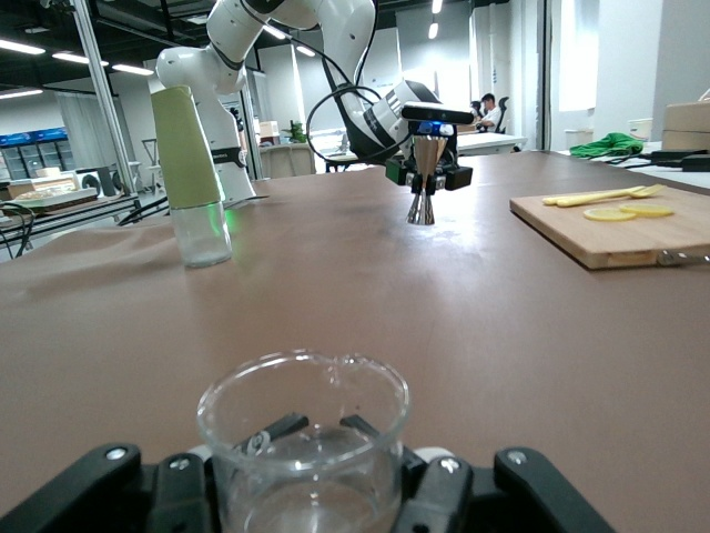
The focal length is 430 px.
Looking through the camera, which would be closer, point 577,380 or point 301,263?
point 577,380

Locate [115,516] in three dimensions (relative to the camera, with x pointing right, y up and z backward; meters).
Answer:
(-0.054, -0.056, -0.095)

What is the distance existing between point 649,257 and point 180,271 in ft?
1.780

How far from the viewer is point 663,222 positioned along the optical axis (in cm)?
48.2

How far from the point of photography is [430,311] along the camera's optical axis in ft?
1.201

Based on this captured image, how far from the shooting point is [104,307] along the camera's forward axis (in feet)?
1.555

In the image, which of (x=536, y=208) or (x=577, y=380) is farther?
(x=536, y=208)

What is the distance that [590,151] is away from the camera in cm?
138.1

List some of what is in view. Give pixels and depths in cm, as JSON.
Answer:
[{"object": "jigger", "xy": [422, 192], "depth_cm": 63.6}, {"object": "cup", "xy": [302, 439], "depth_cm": 13.5}]

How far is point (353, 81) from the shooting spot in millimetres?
786

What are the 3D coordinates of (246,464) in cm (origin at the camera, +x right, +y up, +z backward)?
(-2.9, -5.0, -11.0)

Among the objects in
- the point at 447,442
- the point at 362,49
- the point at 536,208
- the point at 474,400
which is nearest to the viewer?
the point at 447,442

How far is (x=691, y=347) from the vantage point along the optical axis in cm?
26.9

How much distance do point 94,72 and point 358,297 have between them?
1958 millimetres

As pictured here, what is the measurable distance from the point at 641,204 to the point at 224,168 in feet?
3.063

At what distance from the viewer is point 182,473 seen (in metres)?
0.108

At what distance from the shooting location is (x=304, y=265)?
541 mm

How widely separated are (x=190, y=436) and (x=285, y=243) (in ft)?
1.466
